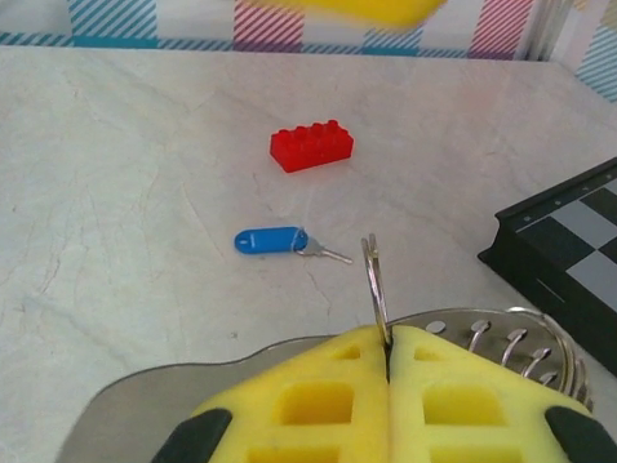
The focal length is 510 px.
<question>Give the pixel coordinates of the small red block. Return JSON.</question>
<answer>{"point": [311, 145]}</answer>
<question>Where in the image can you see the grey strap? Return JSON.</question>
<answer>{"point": null}</answer>
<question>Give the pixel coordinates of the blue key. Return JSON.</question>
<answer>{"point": [273, 240]}</answer>
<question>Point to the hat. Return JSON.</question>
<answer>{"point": null}</answer>
